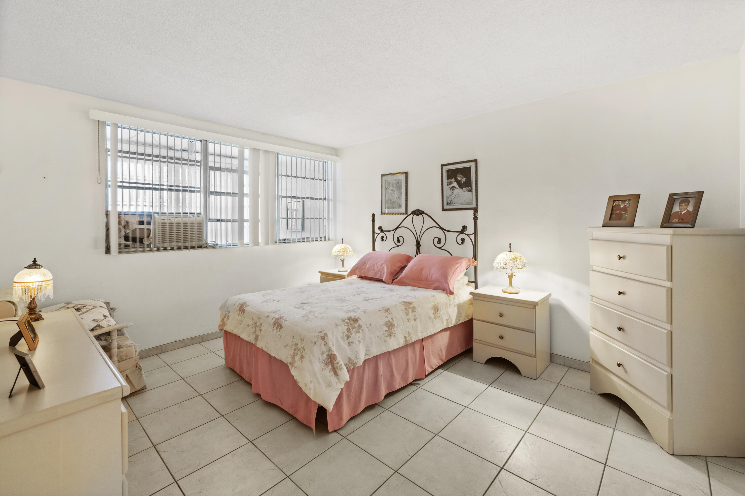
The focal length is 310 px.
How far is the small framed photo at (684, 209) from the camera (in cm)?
192.7
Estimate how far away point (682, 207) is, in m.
1.917
